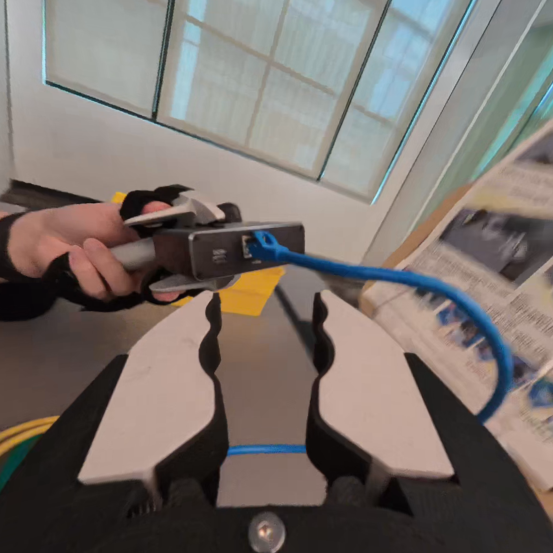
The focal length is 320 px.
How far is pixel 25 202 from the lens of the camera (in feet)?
7.461

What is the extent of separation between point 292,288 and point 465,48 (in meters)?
3.448

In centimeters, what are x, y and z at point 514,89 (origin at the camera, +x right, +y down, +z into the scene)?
(207.6, -158.7, 303.8)

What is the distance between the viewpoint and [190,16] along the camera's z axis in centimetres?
244.8

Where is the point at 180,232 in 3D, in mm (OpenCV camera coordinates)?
(-55, -23, 184)

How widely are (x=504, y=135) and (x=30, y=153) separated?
14.810ft

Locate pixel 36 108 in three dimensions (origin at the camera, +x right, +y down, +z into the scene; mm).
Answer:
(-1663, -1121, 2318)

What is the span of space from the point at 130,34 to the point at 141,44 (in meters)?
0.076

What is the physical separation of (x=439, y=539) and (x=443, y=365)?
0.326m

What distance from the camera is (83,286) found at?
24.4 centimetres

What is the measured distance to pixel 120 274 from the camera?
251mm

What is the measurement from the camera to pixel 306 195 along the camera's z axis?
3.250 m

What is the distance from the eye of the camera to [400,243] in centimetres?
338.8

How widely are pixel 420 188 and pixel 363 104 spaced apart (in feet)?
3.167

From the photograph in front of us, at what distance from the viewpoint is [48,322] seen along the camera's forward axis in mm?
387

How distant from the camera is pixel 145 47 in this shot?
7.994 feet

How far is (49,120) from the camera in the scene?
236.5 cm
